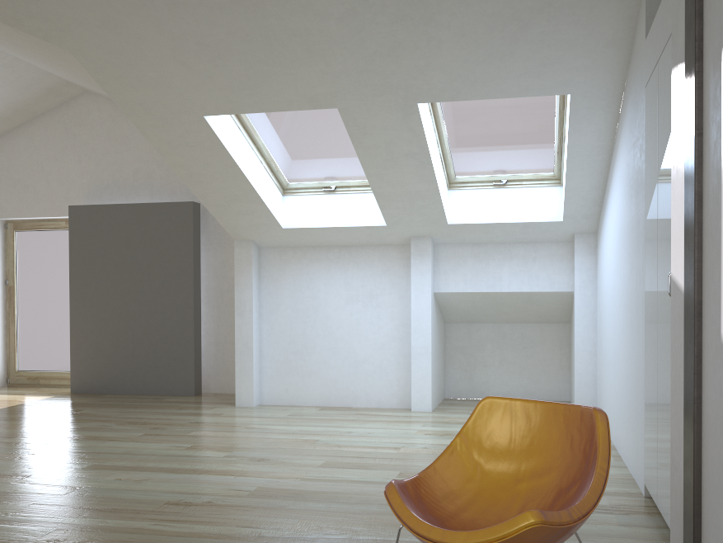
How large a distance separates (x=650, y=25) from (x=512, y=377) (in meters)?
4.62

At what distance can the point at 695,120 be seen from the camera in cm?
188

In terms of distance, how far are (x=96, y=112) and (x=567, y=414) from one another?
8.16 meters

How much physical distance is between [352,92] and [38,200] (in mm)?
5784

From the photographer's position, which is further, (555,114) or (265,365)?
(265,365)

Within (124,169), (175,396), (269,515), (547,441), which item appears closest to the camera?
(547,441)

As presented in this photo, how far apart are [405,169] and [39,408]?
4567mm

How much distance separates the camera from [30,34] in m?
4.97

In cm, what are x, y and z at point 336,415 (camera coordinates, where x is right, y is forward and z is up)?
(-24, 691, -137)

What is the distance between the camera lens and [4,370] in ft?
31.5

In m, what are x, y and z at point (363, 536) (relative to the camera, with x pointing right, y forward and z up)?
(0.01, 3.31, -1.22)

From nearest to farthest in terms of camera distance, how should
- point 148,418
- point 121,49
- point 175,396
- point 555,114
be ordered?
point 121,49 < point 555,114 < point 148,418 < point 175,396

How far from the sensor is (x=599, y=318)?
255 inches

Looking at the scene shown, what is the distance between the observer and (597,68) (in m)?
4.74

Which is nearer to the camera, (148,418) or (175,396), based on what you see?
(148,418)

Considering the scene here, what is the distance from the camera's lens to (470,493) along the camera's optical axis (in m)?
2.59

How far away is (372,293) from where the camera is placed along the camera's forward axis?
24.4ft

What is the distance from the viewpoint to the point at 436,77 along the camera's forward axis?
4982 mm

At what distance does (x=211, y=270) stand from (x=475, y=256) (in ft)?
10.9

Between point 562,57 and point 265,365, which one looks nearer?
point 562,57

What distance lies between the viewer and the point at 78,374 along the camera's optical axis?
347 inches

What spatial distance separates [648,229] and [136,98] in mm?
3732

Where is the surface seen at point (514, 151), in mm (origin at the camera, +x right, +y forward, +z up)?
(1326, 6379, 1039)
